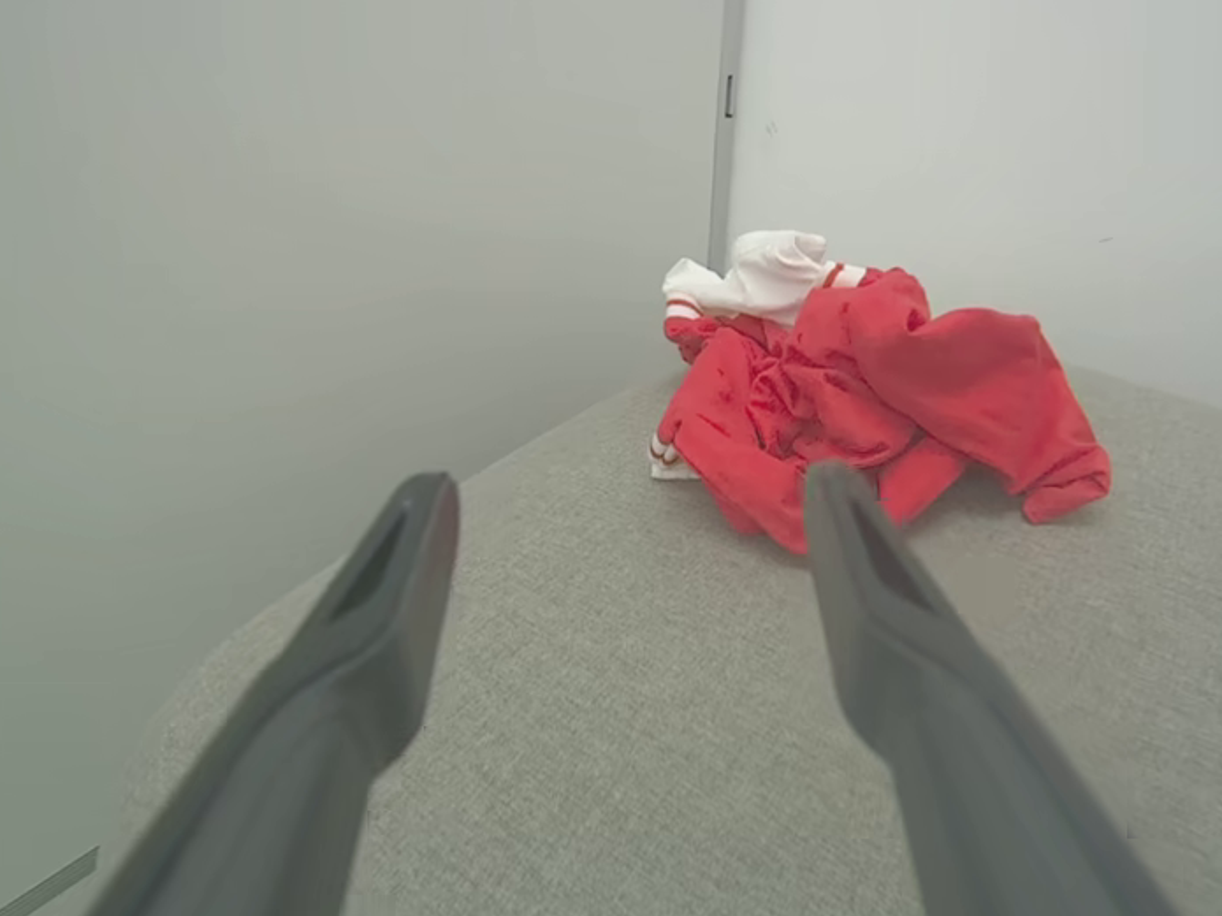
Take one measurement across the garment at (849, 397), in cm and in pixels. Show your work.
Physical span ≈ 17.0 cm
Opposite edges: (683, 380), (1089, 422)
Apparent span = √((1089 − 683)² + (422 − 380)²) = 408 px
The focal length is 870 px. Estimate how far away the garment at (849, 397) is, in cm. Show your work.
Distance = focal length × physical span ÷ apparent span = 870 × 17.0 ÷ 408 = 36.2 cm
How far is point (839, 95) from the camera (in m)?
0.749
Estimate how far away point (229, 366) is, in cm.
49.4
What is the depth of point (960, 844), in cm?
6.3
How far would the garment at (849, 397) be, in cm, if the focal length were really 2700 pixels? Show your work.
Distance = focal length × physical span ÷ apparent span = 2700 × 17.0 ÷ 408 = 112.5 cm
